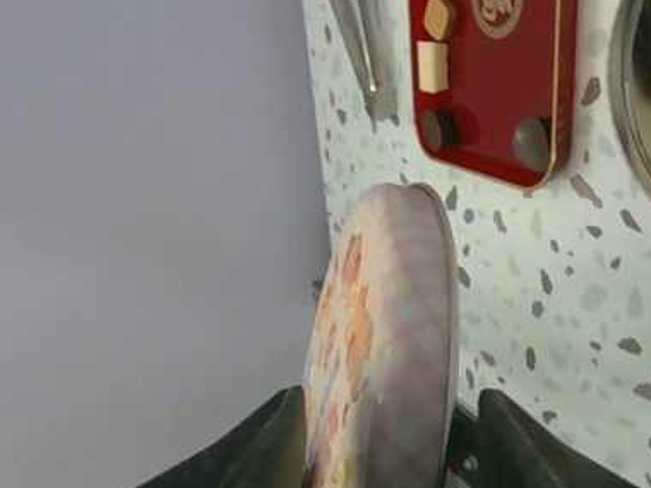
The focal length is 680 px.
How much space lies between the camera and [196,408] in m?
0.89

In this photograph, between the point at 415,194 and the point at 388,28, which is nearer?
the point at 415,194

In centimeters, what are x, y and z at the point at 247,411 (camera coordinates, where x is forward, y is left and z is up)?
(92.6, 10.7, -23.2)

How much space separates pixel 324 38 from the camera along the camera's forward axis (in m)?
0.72

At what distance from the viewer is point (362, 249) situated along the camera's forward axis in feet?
0.57

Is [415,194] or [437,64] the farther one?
[437,64]

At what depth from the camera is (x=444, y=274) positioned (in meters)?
0.14

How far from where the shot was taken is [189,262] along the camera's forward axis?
2.747ft

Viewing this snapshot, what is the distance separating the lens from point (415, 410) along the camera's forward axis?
12.8 centimetres

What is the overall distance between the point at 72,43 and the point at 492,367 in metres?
0.53

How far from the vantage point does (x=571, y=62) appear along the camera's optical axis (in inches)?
15.72

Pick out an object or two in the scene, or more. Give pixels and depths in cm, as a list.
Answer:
- red tray (495,60): 46.9 cm
- round silver tin (641,154): 30.3 cm

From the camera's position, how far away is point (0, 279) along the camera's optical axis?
0.76 meters

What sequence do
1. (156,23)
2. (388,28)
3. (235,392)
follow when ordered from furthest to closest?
(235,392) → (156,23) → (388,28)

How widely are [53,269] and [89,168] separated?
0.391 ft

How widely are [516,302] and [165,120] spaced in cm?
46.0

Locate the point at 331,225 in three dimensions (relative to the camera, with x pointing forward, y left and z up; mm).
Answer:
(835, -9, 21)
